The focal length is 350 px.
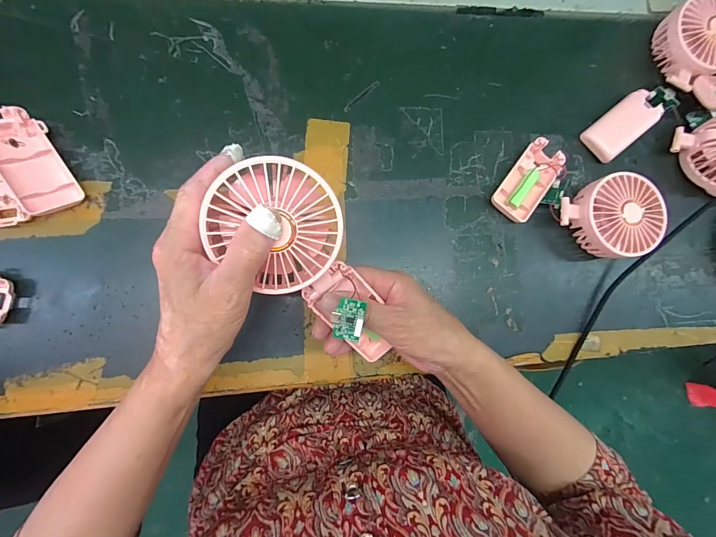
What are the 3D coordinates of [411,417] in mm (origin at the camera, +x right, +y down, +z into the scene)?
(58, 161, 374)

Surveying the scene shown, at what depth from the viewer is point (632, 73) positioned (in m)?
0.41

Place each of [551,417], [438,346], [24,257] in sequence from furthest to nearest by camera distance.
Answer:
1. [24,257]
2. [551,417]
3. [438,346]

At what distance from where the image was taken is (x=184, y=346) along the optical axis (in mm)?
200

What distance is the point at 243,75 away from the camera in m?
0.35

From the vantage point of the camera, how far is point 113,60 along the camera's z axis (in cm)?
33.6

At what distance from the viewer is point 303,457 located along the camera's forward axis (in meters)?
0.31

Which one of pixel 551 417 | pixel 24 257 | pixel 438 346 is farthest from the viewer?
pixel 24 257

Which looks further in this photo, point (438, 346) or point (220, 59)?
point (220, 59)

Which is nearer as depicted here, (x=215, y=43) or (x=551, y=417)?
(x=551, y=417)

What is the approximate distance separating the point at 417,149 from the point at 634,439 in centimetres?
148.0

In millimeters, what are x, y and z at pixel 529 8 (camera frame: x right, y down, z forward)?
(199, -302, 396)

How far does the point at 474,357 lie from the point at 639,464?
1.50 meters

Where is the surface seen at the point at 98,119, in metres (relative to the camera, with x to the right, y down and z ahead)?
(-0.249, -0.144, 0.332)

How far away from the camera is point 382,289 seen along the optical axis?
27.2cm

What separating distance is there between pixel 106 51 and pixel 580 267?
54.0 centimetres

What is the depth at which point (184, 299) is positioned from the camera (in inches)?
7.81

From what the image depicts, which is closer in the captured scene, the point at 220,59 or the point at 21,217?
the point at 21,217

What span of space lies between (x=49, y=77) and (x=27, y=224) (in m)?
0.14

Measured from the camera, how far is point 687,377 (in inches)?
51.04

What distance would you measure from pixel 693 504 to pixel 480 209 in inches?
66.21

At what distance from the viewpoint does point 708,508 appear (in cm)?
128.2

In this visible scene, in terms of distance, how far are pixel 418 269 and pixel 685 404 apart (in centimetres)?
160.6
